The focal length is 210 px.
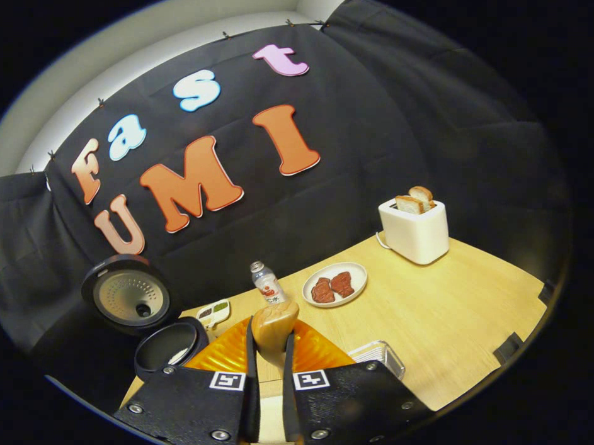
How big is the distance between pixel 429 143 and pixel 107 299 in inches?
46.51

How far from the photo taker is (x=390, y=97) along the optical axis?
2.078 feet

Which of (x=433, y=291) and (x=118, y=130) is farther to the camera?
(x=118, y=130)

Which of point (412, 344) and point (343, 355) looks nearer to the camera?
point (343, 355)

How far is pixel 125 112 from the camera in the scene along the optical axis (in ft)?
1.610

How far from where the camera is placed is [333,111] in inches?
24.81

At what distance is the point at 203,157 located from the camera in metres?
0.604

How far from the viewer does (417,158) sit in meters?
0.710

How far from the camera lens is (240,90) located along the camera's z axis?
565 mm

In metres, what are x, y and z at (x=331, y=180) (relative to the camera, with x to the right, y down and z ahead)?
(0.125, -0.167, 0.694)

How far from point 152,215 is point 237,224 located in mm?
349

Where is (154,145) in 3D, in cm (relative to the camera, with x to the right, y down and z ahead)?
(-51.4, -33.7, 56.1)

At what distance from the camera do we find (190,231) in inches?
26.34

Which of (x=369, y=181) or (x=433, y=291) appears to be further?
(x=369, y=181)

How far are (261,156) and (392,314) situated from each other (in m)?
0.641

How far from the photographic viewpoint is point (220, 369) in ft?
0.218

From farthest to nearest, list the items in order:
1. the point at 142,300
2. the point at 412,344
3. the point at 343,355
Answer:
the point at 142,300
the point at 412,344
the point at 343,355

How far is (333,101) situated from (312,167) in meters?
0.313

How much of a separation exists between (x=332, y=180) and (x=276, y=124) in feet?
0.960

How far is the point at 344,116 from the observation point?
2.098 ft

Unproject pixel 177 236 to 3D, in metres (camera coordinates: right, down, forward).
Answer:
(-0.446, 0.058, 0.667)

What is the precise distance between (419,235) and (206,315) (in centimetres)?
76.7

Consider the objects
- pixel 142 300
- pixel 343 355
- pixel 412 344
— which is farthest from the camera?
pixel 142 300
